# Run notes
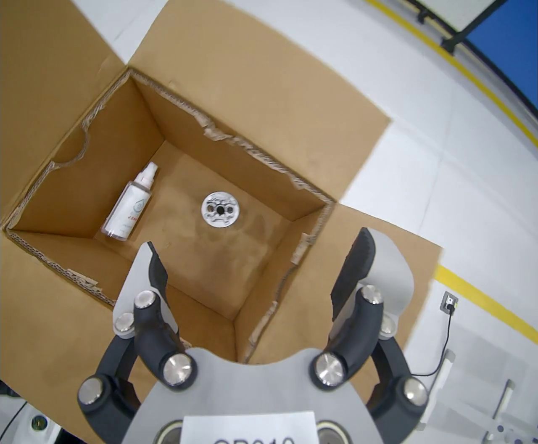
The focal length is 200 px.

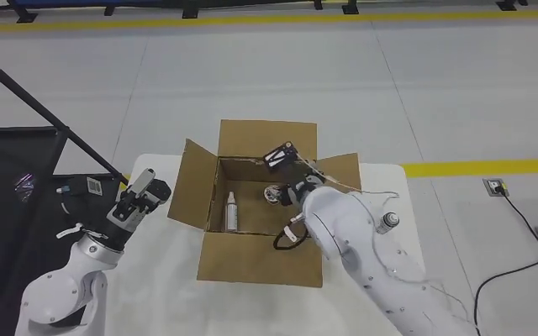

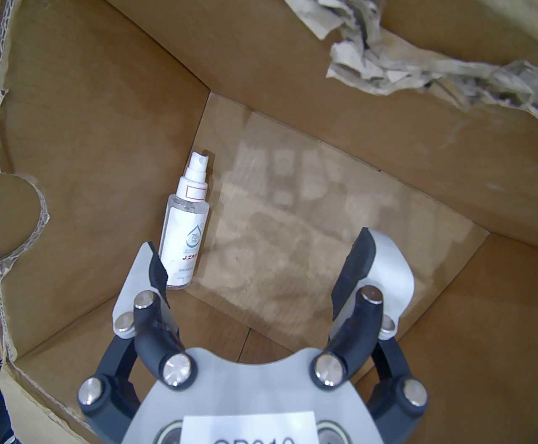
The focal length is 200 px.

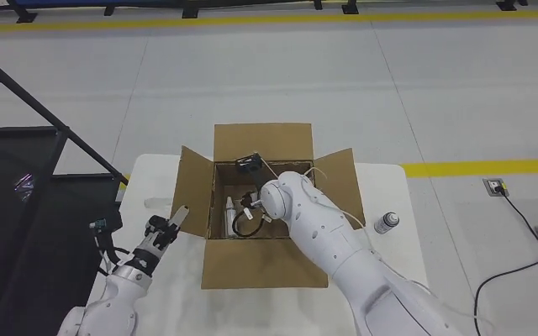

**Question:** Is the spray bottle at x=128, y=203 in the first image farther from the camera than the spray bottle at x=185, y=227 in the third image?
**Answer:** yes

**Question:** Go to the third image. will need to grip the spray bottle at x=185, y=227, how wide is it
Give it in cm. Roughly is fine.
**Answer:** 4

